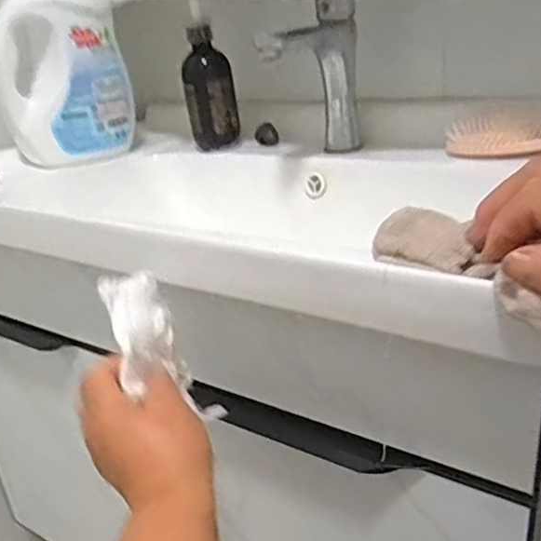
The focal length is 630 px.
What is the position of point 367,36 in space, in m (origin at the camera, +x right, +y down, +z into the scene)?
(0.118, -0.276, 0.804)

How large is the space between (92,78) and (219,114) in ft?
0.53

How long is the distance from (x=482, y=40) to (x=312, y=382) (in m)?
0.47

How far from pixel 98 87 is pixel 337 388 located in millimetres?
581

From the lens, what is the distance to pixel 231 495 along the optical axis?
0.55 meters

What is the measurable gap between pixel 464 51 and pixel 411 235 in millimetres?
473

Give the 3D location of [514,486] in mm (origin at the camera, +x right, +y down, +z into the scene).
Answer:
(147, 131, 365)

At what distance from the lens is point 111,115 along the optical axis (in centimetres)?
87.0

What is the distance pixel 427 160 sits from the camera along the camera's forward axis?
0.70 metres

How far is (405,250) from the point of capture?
34.6 cm

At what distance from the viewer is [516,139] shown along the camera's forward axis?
64.4 cm

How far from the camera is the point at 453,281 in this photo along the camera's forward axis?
12.47 inches

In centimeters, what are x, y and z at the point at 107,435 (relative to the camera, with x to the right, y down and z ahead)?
(-9.7, 10.0, 37.1)

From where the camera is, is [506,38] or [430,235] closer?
[430,235]

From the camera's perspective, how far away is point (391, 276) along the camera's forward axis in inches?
13.17

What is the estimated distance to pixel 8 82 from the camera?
0.81 metres

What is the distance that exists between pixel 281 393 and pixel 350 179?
0.34 meters

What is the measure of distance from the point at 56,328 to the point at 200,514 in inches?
14.61

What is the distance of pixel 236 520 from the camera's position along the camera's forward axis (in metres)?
0.56
